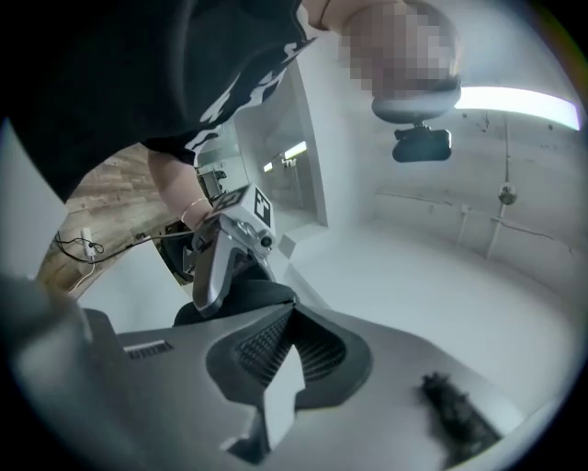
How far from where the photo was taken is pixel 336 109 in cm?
140.3

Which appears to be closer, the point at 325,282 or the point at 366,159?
the point at 325,282

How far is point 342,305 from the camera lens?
0.954 meters

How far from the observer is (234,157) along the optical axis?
6070 mm

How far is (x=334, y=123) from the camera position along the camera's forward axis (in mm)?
1460

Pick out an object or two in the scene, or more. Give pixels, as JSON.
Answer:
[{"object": "case", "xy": [240, 297]}]

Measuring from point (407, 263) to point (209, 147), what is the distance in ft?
26.547

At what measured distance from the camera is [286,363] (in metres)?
0.756

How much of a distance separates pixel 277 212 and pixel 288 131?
9.323 feet

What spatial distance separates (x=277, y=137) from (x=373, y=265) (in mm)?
5691

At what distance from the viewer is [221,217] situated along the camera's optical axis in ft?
0.485

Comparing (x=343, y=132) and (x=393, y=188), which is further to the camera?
(x=393, y=188)

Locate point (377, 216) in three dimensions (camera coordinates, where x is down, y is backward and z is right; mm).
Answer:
(-312, -2186, 1407)

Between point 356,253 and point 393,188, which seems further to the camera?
point 393,188

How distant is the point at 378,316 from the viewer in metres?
0.792

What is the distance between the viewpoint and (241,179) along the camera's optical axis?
655.6 cm

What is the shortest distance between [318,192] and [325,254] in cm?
80.8

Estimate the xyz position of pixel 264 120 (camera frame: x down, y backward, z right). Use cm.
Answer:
(-515.2, -517.3, -142.9)
